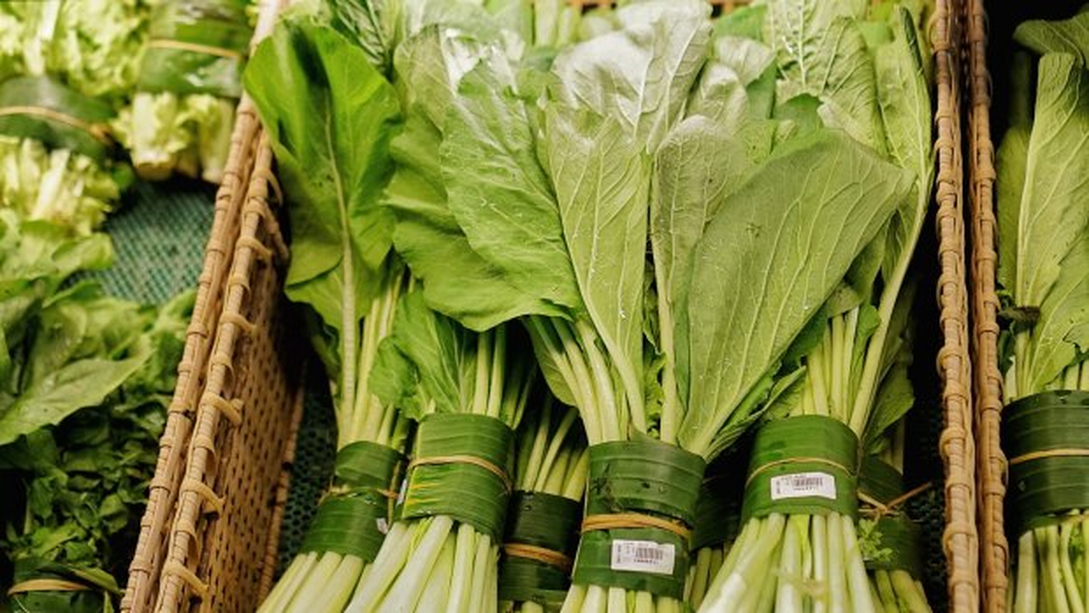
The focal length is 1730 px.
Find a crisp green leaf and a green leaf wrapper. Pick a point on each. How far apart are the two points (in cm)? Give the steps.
Crisp green leaf: pixel (777, 266), depth ≈ 100.2 cm
Green leaf wrapper: pixel (641, 496), depth ≈ 95.8 cm
Difference in the image plane ≈ 15.2 cm
Depth difference = 100.2 − 95.8 = 4.4 cm
Total distance = √(difference in the image plane² + depth difference²) = √(15.2² + 4.4²) = 15.8 cm
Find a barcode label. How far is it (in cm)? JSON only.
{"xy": [803, 485], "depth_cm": 96.6}
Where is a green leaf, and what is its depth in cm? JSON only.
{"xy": [327, 167], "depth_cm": 116.2}
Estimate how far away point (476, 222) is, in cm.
102.3
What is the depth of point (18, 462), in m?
1.14
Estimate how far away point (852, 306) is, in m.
1.03
